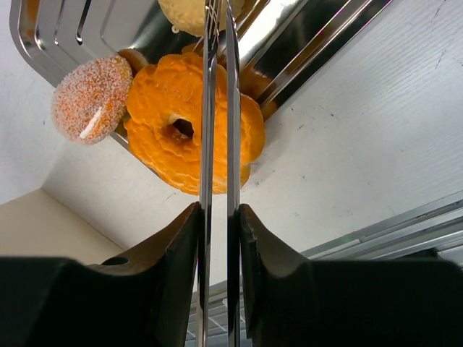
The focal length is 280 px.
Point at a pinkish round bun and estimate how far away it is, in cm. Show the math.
Position in the image: (89, 108)
Edge pixels: (81, 142), (98, 59)
Size in pixels = sqrt((98 - 81)^2 + (142 - 59)^2) = 85 px
Physical size: about 8.6 cm
Distance from the camera = focal length * physical size / size in pixels = 280 * 8.6 / 85 = 28.3 cm
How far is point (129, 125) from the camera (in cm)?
28.0
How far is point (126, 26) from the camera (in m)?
0.261
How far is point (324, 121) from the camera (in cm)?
24.9
